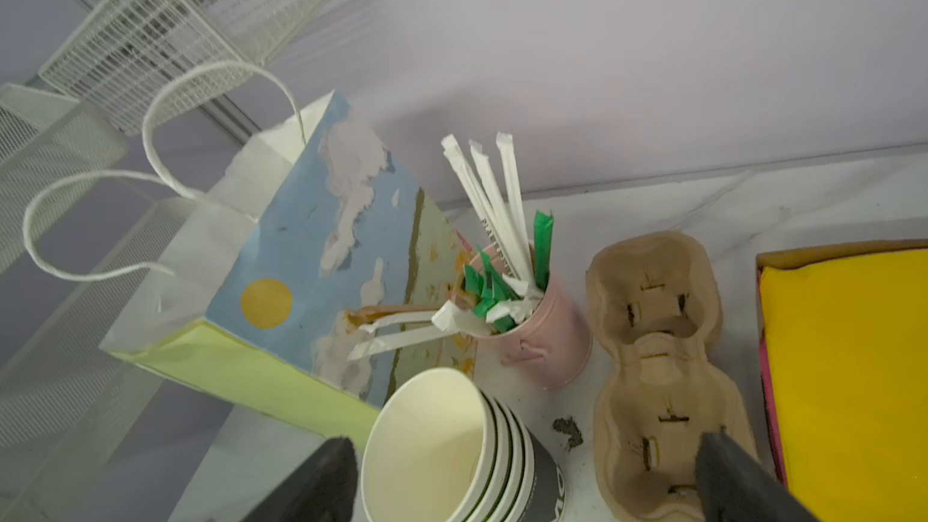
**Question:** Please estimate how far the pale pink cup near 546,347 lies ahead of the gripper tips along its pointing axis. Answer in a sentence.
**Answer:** The remaining forward travel before the fingers are even with the pale pink cup near 546,347 is 8.0 inches.

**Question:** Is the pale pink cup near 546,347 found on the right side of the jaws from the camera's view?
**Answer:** Yes

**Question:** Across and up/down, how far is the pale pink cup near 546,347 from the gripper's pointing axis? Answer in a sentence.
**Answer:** The in-plane displacement from the gripper axis to the pale pink cup near 546,347 amounts to 1.0 inches to the right and 6.1 inches down.

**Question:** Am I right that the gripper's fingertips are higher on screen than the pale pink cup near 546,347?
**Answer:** No.

